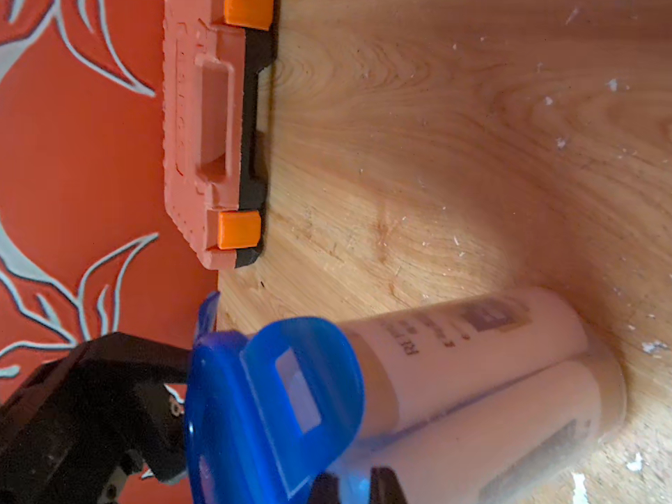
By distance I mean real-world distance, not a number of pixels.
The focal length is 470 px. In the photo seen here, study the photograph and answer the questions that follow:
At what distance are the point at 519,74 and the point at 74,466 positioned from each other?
224 mm

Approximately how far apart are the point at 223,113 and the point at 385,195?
21.0cm

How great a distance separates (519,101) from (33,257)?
1.777 feet

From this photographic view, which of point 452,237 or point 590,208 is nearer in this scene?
point 590,208

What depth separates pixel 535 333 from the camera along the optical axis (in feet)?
0.534

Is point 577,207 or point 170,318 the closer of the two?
point 577,207

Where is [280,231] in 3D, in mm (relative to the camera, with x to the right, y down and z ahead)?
(-51, -19, 441)

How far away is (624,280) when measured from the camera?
0.174m

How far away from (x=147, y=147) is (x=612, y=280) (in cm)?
52.3

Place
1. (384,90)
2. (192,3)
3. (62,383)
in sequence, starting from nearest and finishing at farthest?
(62,383) < (384,90) < (192,3)

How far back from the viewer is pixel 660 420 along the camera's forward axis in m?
0.169

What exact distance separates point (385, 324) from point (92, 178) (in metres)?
0.505

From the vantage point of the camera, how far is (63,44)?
48.9 cm

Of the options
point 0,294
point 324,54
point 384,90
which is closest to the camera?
point 384,90

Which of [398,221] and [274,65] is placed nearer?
[398,221]

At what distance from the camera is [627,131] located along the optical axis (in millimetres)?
168

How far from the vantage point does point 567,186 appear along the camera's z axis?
0.190 metres

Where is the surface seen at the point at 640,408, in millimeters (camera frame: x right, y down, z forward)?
(115, 55, 174)

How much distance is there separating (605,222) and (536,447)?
0.088m

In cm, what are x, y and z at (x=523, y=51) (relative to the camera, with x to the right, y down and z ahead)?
(8.4, -8.3, 20.1)

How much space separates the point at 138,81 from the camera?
53.5 cm

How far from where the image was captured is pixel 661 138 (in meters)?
0.158

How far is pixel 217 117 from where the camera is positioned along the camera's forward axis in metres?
0.434
